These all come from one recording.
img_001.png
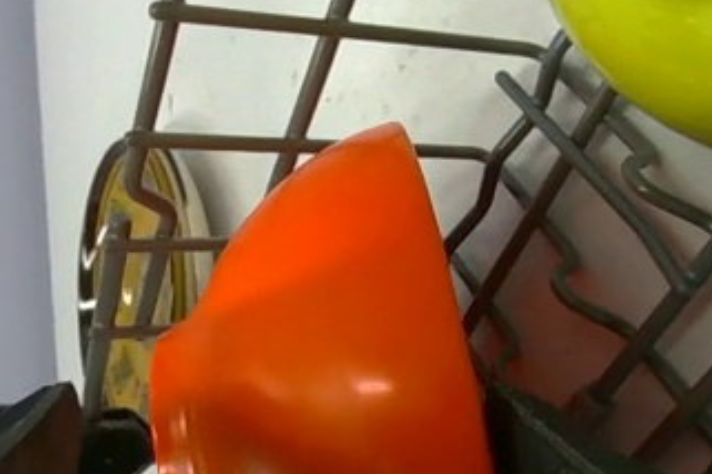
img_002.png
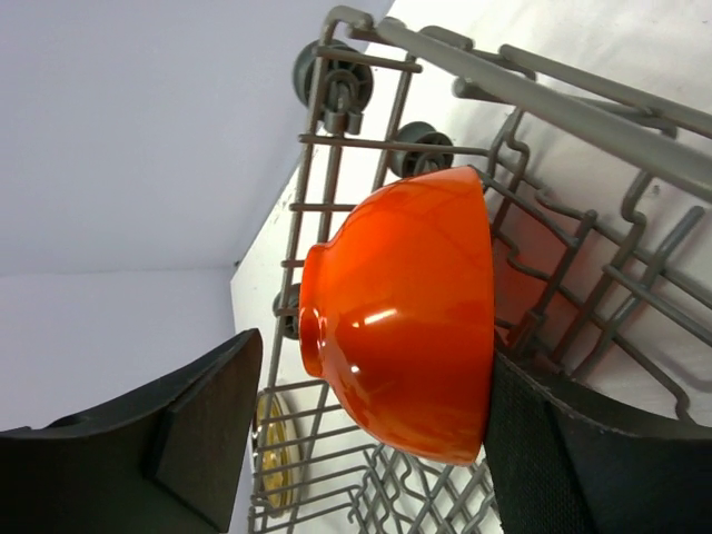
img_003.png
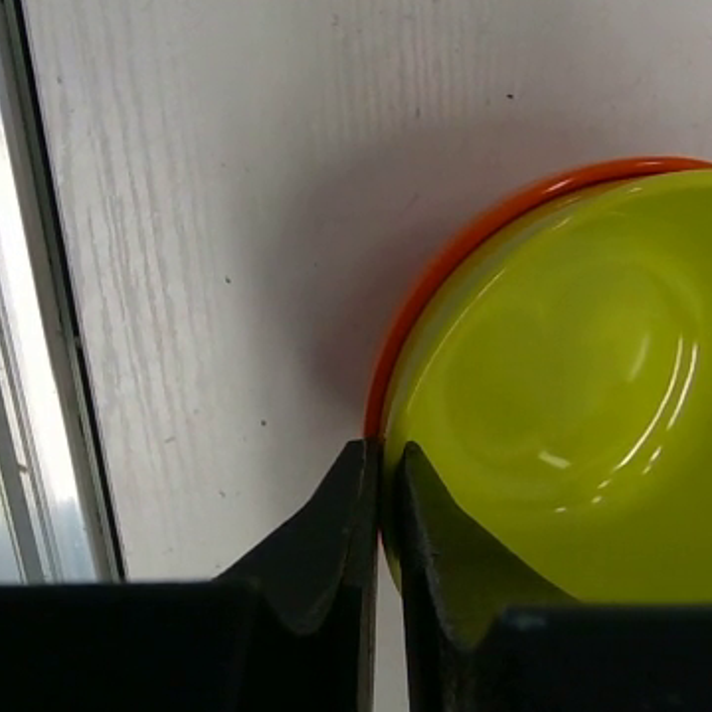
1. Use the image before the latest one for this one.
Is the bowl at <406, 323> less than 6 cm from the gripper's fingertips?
Yes.
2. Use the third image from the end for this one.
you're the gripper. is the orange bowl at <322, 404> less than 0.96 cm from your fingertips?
No.
